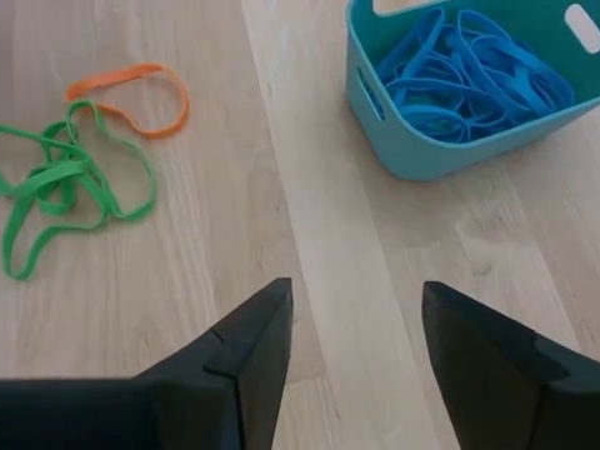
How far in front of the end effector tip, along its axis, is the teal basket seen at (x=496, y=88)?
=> 143 millimeters more.
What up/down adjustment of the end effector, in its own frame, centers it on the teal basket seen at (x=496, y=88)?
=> You'd move 49 millimeters up.
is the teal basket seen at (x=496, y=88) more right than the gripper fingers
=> yes
